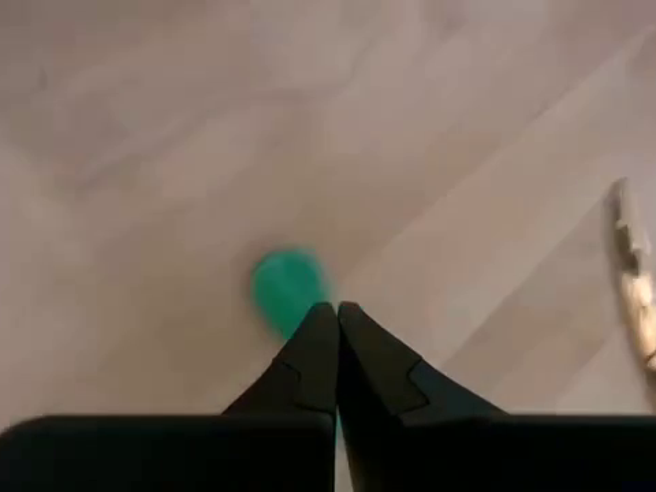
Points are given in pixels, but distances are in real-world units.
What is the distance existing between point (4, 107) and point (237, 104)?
0.062m

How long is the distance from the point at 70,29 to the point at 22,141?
0.034 m

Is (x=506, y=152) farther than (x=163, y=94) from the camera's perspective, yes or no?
Yes

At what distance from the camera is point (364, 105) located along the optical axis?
0.152 meters

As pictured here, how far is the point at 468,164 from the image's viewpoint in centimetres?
16.8

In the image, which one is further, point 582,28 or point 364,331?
point 582,28

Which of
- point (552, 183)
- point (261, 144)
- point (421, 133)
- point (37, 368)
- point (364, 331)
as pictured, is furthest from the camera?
point (552, 183)

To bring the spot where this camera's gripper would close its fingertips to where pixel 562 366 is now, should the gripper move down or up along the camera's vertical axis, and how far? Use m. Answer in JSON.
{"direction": "down", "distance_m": 0.028}

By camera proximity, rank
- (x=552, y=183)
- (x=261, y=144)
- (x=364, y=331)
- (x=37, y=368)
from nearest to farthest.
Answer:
(x=364, y=331) → (x=37, y=368) → (x=261, y=144) → (x=552, y=183)

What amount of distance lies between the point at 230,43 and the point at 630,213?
18.2 cm

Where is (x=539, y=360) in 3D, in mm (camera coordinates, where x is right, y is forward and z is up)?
(81, 175, -44)

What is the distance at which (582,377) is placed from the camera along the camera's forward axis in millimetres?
183

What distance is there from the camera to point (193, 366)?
124 mm

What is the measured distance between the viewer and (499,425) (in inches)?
1.47

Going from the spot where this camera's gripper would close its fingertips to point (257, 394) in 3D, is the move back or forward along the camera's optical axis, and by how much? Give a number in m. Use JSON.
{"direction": "back", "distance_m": 0.048}

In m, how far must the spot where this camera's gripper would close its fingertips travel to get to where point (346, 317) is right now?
0.016

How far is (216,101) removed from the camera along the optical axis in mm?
132

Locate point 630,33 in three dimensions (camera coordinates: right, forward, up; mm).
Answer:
(138, 211, 97)

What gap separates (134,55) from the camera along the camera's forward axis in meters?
0.123

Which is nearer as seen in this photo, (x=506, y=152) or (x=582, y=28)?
(x=506, y=152)

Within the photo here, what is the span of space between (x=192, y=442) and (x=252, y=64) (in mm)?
127

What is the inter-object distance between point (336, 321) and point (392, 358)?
19 mm

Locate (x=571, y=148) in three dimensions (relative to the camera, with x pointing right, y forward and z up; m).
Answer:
(0.101, 0.190, 0.041)

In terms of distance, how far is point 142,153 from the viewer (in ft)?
0.401

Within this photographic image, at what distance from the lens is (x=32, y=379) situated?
0.107 meters

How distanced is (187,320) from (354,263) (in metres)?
0.056

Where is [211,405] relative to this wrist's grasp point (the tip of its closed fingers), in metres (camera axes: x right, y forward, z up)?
(-0.036, 0.015, -0.026)
